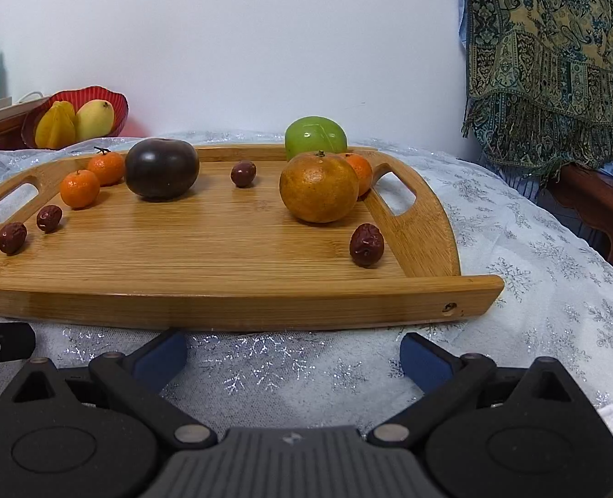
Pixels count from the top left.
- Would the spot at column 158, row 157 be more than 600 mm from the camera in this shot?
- no
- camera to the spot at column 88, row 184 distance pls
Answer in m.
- 0.241 m
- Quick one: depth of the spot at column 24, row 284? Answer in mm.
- 131 mm
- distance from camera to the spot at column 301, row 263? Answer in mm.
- 195 mm
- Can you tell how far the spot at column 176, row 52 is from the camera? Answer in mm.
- 585 mm
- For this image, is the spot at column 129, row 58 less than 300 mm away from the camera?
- no
